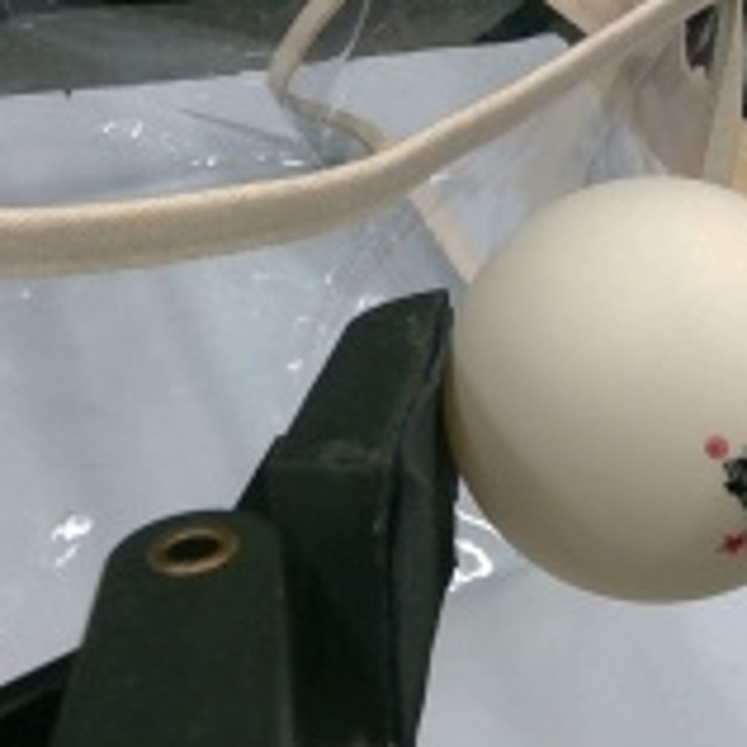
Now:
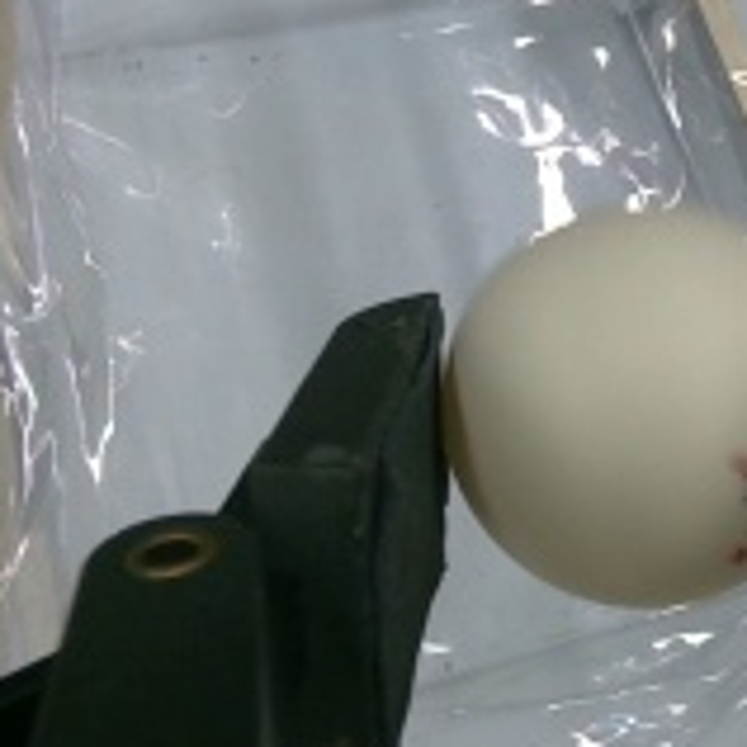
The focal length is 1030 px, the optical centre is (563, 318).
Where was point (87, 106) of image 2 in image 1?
out of view
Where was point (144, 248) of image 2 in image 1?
out of view
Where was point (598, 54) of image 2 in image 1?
hidden
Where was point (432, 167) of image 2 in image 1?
[164, 292]
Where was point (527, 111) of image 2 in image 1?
hidden
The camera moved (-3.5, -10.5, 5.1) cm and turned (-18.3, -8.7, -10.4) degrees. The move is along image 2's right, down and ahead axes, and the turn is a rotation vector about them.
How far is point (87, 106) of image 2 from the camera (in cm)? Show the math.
Match in image 1: out of view, so can't triangulate
Depth by eye ~ 30.3 cm
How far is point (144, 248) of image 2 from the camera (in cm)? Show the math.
Match in image 1: out of view, so can't triangulate
Depth by eye ~ 29.4 cm
